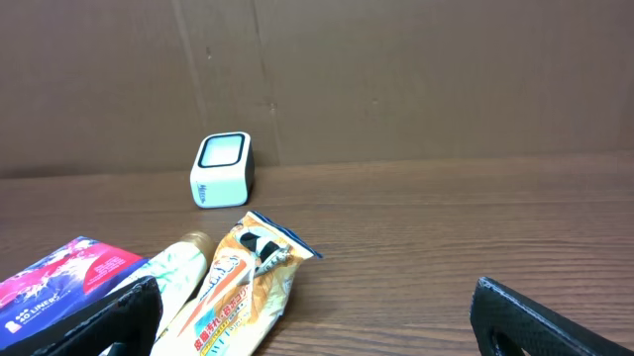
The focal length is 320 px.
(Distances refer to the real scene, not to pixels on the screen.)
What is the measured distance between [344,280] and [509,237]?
0.211 metres

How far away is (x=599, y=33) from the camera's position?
48.8 centimetres

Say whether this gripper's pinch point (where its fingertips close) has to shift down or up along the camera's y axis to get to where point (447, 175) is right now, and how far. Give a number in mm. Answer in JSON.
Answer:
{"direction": "up", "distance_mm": 37}

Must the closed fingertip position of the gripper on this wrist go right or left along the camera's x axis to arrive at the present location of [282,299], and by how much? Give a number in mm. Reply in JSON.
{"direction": "left", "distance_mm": 29}

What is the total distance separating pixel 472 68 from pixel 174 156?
599 millimetres

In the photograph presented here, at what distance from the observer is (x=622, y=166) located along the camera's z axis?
1.675 feet

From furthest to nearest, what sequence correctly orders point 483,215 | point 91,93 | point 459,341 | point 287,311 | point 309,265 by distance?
point 91,93, point 483,215, point 309,265, point 287,311, point 459,341

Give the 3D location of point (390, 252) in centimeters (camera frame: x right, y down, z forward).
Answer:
(9.2, 9.1, 38.5)

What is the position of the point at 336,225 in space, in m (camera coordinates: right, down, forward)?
(0.031, 0.069, 0.448)

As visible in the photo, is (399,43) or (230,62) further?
(230,62)

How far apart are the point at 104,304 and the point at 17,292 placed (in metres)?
0.336

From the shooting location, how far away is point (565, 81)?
0.524 m

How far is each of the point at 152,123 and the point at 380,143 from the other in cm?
46.6

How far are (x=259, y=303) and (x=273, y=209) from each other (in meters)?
0.227

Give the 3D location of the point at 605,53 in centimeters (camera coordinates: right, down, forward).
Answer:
(45.7, -19.3, 50.0)

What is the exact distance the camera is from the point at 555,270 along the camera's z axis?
1.092ft

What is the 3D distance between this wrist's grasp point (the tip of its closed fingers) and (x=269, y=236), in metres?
0.223

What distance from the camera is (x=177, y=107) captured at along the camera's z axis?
63.7 cm

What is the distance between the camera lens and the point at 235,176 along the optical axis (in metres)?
0.504

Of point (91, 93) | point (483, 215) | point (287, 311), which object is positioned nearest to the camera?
point (287, 311)

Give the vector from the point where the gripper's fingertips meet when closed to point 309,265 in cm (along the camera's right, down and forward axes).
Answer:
(-0.5, 7.0, 28.5)

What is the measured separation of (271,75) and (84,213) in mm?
414

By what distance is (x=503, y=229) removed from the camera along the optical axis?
1.316 ft

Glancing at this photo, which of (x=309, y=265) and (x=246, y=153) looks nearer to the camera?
(x=309, y=265)

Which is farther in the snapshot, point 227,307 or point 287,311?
point 287,311

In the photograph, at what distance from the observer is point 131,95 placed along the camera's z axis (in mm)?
639

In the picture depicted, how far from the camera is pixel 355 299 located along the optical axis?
12.91 inches
